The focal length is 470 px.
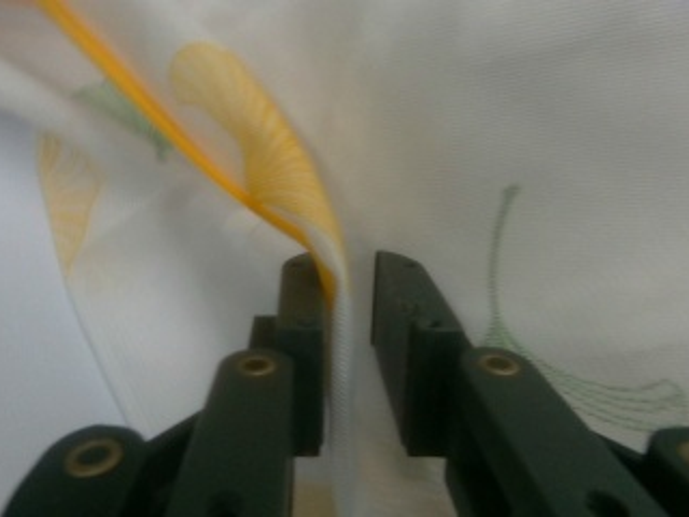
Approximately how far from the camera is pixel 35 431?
109mm

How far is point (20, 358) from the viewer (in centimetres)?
11.7

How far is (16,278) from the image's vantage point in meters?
0.12

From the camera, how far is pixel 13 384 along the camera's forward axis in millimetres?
114

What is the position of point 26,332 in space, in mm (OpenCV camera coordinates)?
(-85, 20, 118)

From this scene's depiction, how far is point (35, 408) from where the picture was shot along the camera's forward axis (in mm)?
111

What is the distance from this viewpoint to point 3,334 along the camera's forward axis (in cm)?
11.8

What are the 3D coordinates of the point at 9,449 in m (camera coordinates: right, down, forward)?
(-0.082, 0.047, 0.107)

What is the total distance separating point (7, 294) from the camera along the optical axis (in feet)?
0.40

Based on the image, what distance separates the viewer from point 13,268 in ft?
0.37

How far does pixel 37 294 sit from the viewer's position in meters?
0.11
